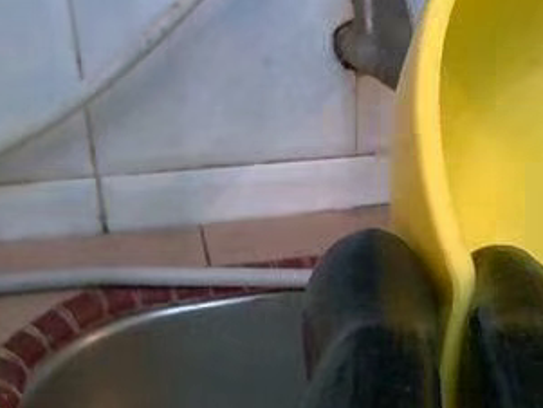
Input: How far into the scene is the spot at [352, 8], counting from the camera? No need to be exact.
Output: 44 cm
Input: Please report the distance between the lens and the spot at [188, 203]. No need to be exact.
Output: 47 cm
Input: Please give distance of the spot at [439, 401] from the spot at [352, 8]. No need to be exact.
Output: 40 cm
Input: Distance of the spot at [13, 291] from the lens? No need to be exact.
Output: 40 cm
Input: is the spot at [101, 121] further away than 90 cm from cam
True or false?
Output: false
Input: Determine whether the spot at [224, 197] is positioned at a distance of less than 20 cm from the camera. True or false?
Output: false
